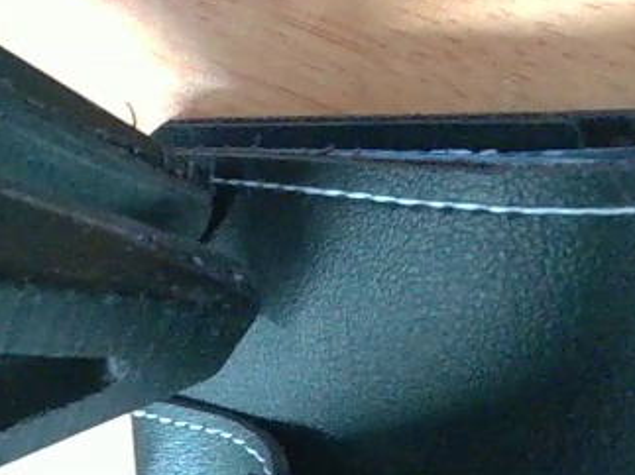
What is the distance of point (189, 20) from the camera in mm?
98

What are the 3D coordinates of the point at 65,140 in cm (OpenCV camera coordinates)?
(-2.4, -0.9, 7.2)

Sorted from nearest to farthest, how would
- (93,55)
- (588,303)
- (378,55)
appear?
(588,303)
(378,55)
(93,55)

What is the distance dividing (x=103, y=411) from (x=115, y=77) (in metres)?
0.051

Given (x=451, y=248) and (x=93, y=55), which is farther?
(x=93, y=55)

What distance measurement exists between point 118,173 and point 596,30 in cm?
4.8

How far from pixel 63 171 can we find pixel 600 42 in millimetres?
53

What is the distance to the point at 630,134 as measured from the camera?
0.240 feet

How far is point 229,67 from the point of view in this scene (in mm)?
98

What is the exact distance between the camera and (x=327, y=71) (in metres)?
0.091

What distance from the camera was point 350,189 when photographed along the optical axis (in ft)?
0.250

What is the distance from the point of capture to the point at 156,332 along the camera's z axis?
7.1 cm

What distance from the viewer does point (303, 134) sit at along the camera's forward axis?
0.092 meters

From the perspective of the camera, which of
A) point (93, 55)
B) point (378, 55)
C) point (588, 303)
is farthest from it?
point (93, 55)

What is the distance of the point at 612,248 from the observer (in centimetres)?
6.4

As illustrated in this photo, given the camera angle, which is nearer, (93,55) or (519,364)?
(519,364)

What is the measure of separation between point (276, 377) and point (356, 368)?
0.042 ft

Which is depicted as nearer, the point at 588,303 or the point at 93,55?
the point at 588,303

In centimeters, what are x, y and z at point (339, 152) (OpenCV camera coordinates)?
(0.2, -0.9, 8.5)

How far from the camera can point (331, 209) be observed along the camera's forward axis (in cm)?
7.9

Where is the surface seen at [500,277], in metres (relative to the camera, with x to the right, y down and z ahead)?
(0.016, 0.004, 0.070)

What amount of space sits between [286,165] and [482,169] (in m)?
0.022
